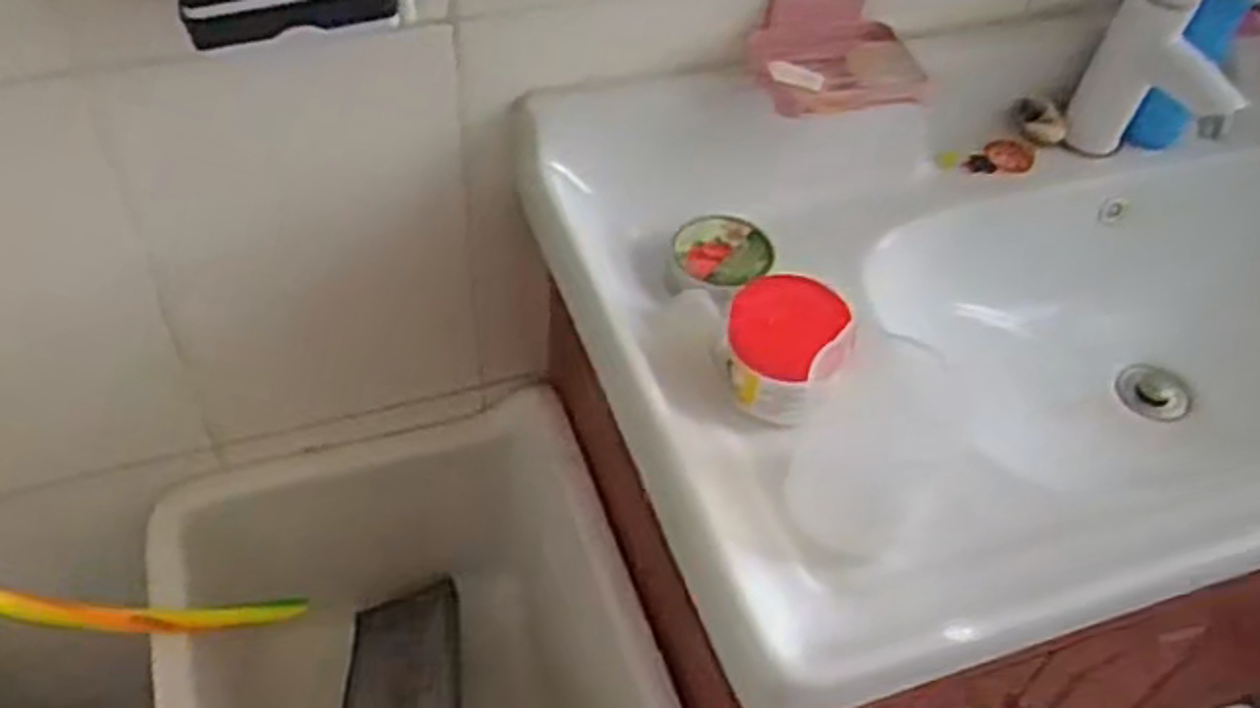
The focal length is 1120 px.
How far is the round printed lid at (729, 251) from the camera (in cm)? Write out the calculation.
Edge pixels: (672, 251), (774, 251)
Actual size ≈ 7.7 cm
Size in pixels = 774 − 672 = 102 px
Depth = focal length × actual size ÷ size in pixels = 1120 × 7.7 ÷ 102 = 84.5 cm
